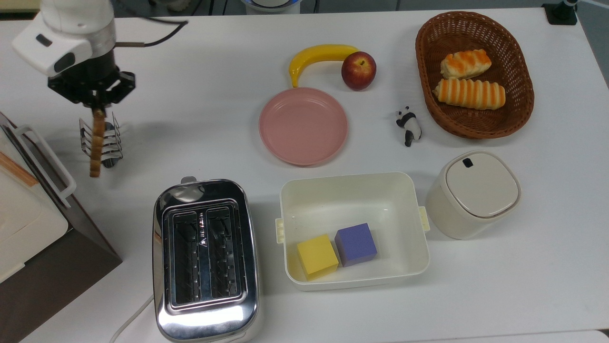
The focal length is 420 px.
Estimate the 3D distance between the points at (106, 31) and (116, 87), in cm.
16.2
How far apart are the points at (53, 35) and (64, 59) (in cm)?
3.1
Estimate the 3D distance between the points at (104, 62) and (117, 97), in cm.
10.1
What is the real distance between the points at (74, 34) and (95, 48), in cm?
3.6
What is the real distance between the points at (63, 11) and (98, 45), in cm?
6.5
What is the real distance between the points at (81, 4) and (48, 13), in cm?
5.0
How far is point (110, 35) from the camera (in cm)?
58.2
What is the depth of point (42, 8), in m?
0.529
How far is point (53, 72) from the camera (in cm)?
54.7
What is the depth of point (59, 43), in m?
0.541
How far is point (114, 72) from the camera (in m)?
0.662
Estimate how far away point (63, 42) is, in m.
0.543
